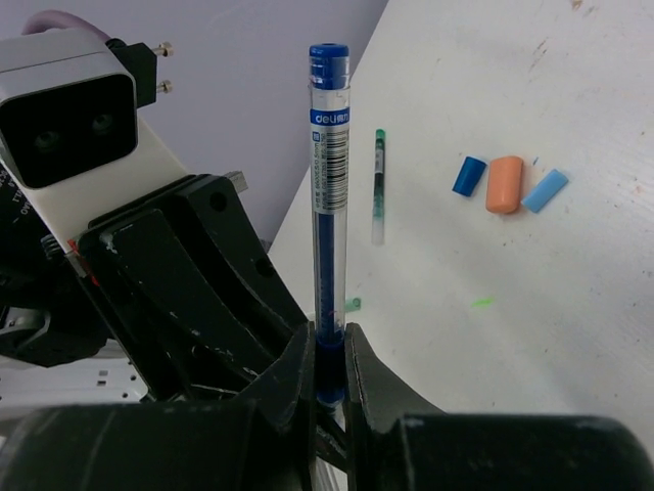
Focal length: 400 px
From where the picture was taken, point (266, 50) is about 551 millimeters away.
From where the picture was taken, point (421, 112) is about 416 millimeters away.
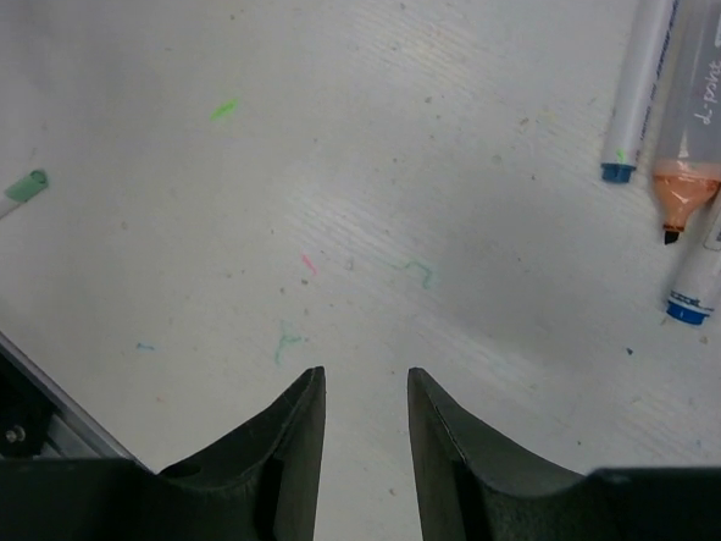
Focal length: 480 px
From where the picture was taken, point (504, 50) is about 204 millimeters away.
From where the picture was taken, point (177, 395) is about 312 millimeters away.
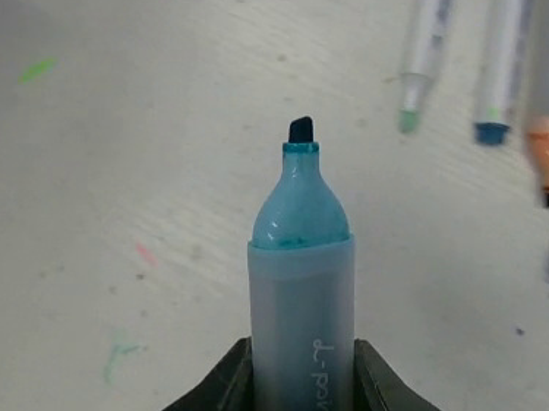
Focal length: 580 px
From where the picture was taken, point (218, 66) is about 242 millimeters away.
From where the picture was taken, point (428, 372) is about 219 millimeters away.
